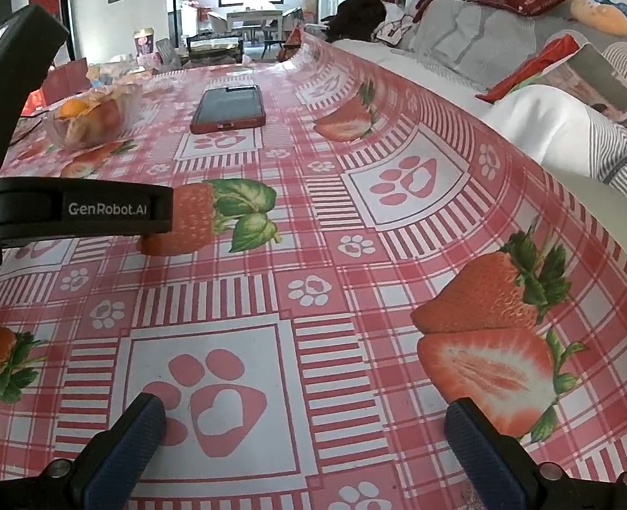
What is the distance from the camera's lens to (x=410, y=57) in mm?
1446

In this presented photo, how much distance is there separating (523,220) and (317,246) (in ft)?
0.347

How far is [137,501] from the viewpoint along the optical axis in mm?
77

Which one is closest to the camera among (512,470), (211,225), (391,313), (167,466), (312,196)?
(512,470)

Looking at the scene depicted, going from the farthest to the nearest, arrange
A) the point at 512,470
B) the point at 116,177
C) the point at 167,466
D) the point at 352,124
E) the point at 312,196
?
the point at 352,124 → the point at 116,177 → the point at 312,196 → the point at 167,466 → the point at 512,470

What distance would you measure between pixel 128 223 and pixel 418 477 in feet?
0.475

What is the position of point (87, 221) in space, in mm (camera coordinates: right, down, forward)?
(-79, -14, 98)

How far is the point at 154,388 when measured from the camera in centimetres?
11.3

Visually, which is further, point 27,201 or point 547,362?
point 547,362

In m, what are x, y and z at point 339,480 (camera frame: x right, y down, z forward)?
(0.009, 0.072, 0.090)

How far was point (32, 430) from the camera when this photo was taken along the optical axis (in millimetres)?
89

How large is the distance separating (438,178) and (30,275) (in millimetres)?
262

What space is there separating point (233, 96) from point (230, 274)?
309mm

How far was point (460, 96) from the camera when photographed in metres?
0.943

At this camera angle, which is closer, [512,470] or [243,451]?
[512,470]

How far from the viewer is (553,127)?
48.0 cm

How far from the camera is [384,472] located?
0.302 ft

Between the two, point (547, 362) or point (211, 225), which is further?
point (211, 225)

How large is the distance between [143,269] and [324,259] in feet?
0.317

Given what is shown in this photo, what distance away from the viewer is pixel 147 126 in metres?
0.340

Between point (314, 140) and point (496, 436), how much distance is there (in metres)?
0.266

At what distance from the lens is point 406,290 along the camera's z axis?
15.3 centimetres

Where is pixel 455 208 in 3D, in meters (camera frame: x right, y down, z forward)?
(0.078, -0.027, 0.173)
